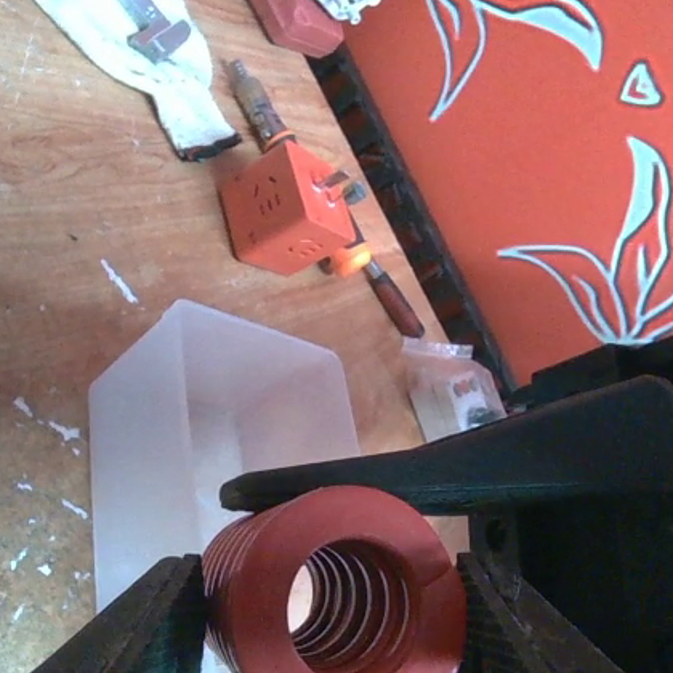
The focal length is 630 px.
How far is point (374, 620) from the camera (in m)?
0.087
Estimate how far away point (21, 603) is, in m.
0.224
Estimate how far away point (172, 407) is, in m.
0.227
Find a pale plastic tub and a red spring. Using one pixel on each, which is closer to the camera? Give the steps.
Pale plastic tub: at (218, 398), depth ~ 33.8 cm
Red spring: at (370, 659), depth ~ 8.0 cm
Comparison: 8.0 < 33.8
Closer to the camera: red spring
